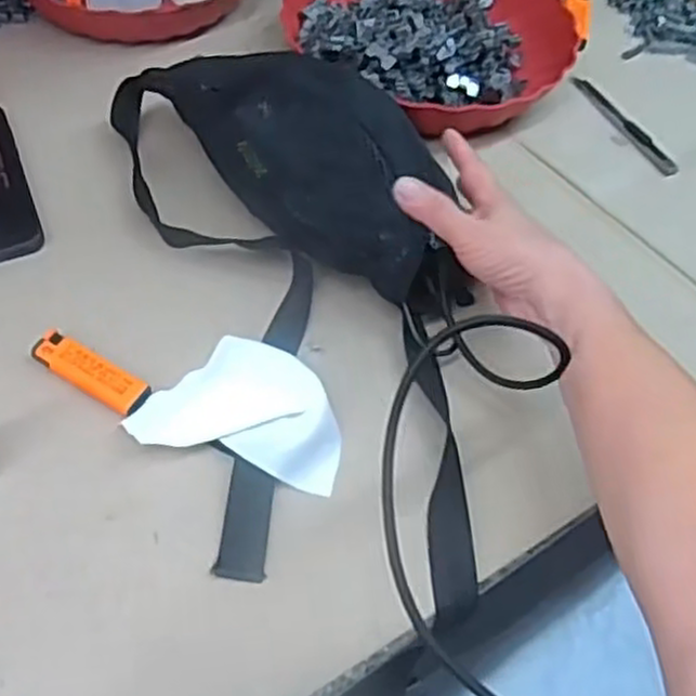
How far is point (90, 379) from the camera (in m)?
0.503
